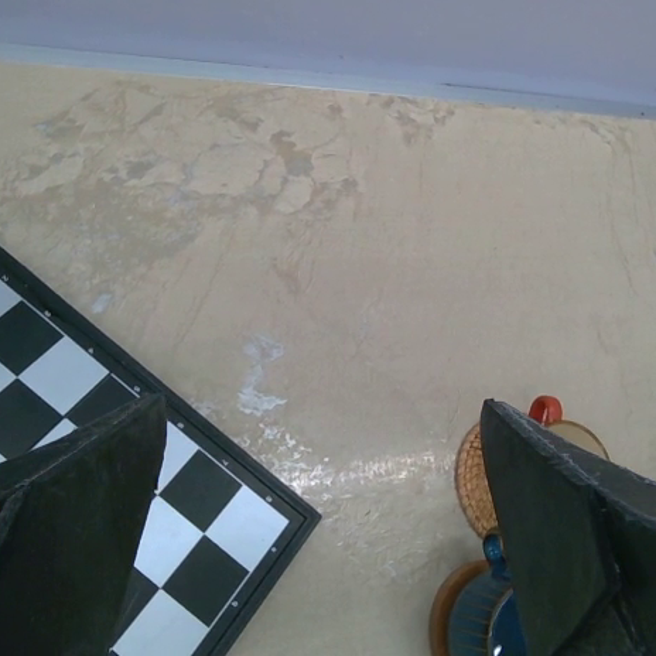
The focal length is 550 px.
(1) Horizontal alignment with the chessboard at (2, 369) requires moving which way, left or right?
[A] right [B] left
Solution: B
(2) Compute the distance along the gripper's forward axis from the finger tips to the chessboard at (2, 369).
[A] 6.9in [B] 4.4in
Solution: B
